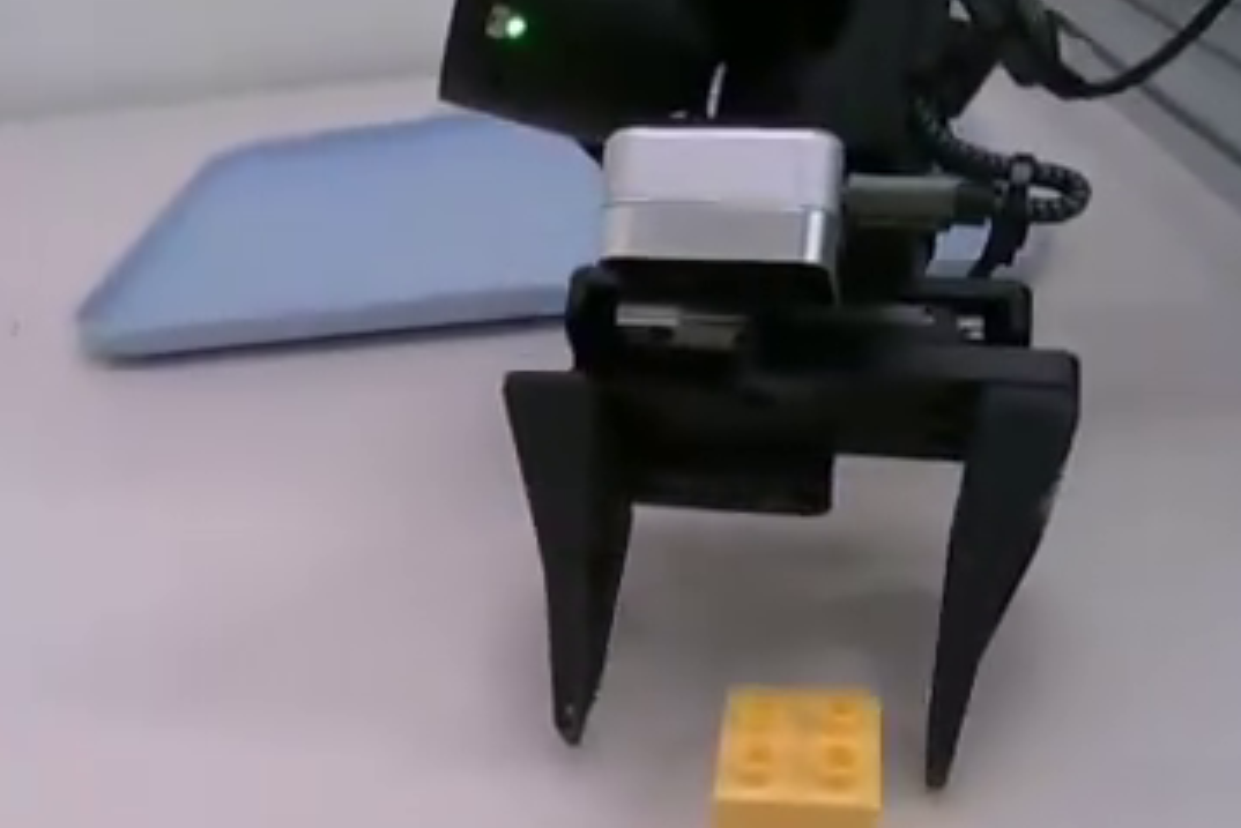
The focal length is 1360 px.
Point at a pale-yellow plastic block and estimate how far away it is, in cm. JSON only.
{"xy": [802, 750], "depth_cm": 27.1}
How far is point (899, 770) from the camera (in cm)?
29.3
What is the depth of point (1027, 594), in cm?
34.2
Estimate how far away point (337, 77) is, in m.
0.893
